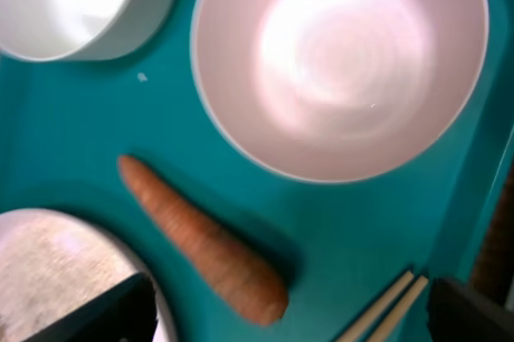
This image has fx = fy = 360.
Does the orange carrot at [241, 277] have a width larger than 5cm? No.
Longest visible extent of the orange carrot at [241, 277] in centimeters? About 13cm, I think.
